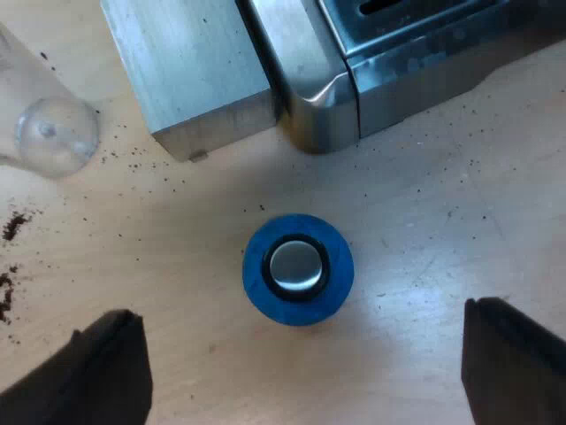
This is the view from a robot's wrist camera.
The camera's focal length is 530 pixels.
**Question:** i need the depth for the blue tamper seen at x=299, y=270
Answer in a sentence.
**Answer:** The blue tamper seen at x=299, y=270 appears at a camera distance of 7.3 in.

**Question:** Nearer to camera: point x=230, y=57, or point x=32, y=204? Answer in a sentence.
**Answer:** Of the two, point x=230, y=57 and point x=32, y=204, the one nearest the camera is point x=230, y=57.

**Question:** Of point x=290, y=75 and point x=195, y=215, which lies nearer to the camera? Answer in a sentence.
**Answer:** Out of point x=290, y=75 and point x=195, y=215, closest to the camera is point x=290, y=75.

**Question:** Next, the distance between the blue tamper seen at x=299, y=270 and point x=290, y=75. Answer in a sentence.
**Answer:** The distance separating the blue tamper seen at x=299, y=270 and point x=290, y=75 is roughly 3.1 in.

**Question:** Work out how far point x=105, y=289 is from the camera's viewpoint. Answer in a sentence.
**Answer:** The depth at point x=105, y=289 is 10.0 in.

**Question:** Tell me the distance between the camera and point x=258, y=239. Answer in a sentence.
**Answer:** The z-distance from the camera to point x=258, y=239 is 9.6 in.

